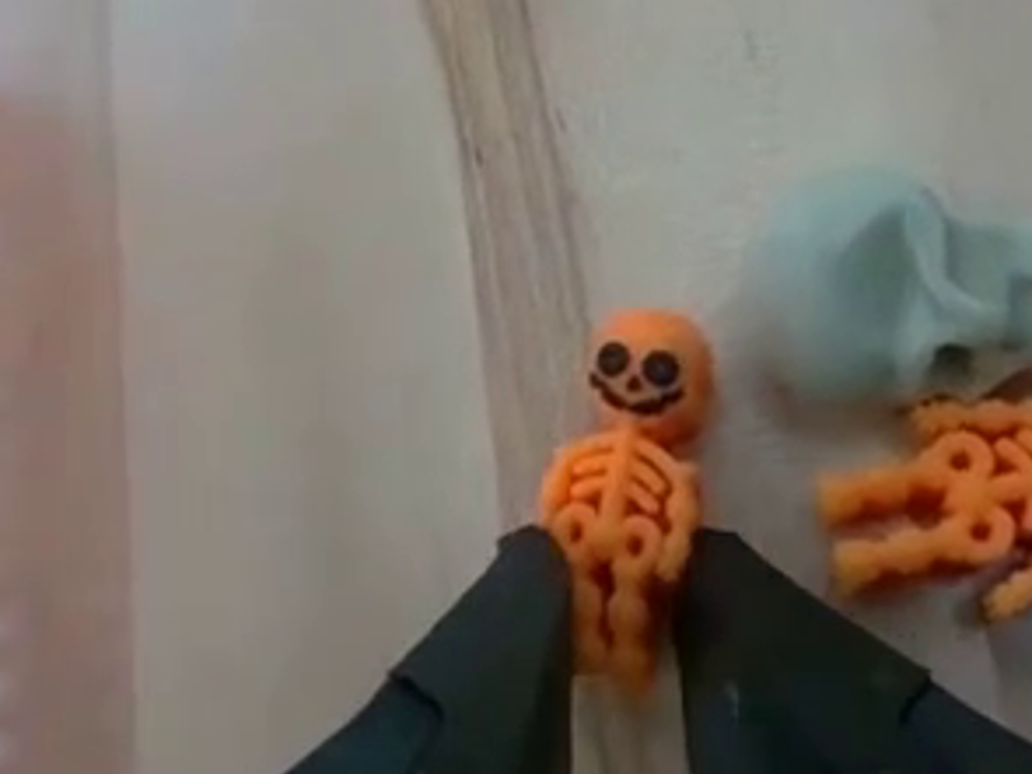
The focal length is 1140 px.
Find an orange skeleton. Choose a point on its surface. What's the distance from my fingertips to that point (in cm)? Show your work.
Where the fingertips would meet: pixel (629, 587), depth ≈ 11.0 cm
Orange skeleton: pixel (620, 499), depth ≈ 10.4 cm
Forward = object depth - fingertip depth = 10.4 - 11.0 = -0.6 cm
Right of the fingertips ≈ -0.1 cm
Down from the fingertips ≈ -0.9 cm
Total distance = sqrt(forward^2 + right^2 + down^2) = sqrt((-0.6)^2 + (-0.1)^2 + (-0.9)^2) = 1.1 cm
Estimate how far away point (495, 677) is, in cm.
7.5
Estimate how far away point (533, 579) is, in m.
0.09
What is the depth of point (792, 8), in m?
0.12
